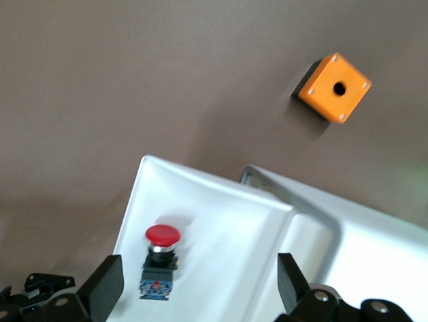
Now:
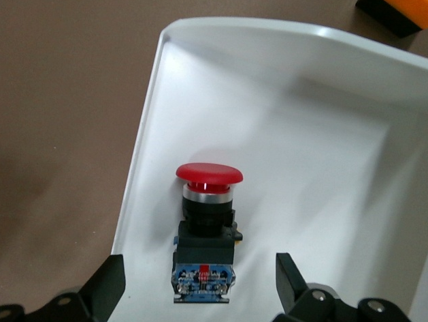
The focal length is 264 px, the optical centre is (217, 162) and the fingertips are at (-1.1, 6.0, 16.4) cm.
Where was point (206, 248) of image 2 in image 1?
[157, 273]
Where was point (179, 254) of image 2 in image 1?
[144, 275]
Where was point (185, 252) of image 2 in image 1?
[147, 274]
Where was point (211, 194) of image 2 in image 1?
[161, 247]
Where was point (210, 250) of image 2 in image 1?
[160, 274]
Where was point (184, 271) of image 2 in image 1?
[146, 283]
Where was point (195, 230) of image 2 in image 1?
[153, 263]
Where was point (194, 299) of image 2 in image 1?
[150, 297]
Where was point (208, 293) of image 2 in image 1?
[158, 295]
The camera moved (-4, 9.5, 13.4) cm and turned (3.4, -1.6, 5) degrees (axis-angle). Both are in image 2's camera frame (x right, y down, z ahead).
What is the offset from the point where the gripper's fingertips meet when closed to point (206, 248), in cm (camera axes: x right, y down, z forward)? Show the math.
Match in image 1: (157, 273)
Lens distortion: small
Corrected for the turn = (157, 273) rotated by (-3.4, 1.6, -5) degrees = (174, 296)
Disparity in y = 296 − 248 = 48 px
Pixels from centre = 296 − 162 = 134 px
Depth = (focal length × move down − pixels from centre × move ahead) / disparity = (264 × 9.5 − 134 × 13.4) / 48 = (2508 − 1795.6) / 48 = 712.4 / 48 = 14.8 cm
Right of the camera = (x − centre x) × depth / focal length = (206 − 217) × 14.8 / 264 = -0.6 cm
Down from the camera = (y − centre y) × depth / focal length = (248 − 162) × 14.8 / 264 = 4.8 cm
Offset = (right, down, depth) − fingertips = (-0.6, 4.8, 14.8) − (-1.1, 6.0, 16.4) = (0.5, -1.2, -1.6) cm
Between the fingers? maybe
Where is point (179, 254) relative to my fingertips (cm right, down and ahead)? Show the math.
Match in image 1: (144, 275)
Lens distortion: small
Corrected for the turn = (144, 275) rotated by (-3.4, 1.6, -5) degrees = (161, 299)
Disparity in y = 299 − 254 = 45 px
Pixels from centre = 299 − 162 = 137 px
Depth = (focal length × move down − pixels from centre × move ahead) / disparity = (264 × 9.5 − 137 × 13.4) / 45 = (2508 − 1835.8) / 45 = 672.2 / 45 = 14.9 cm
Right of the camera = (x − centre x) × depth / focal length = (179 − 217) × 14.9 / 264 = -2.1 cm
Down from the camera = (y − centre y) × depth / focal length = (254 − 162) × 14.9 / 264 = 5.2 cm
Offset = (right, down, depth) − fingertips = (-2.1, 5.2, 14.9) − (-1.1, 6.0, 16.4) = (-1.0, -0.8, -1.5) cm
Between the fingers? yes
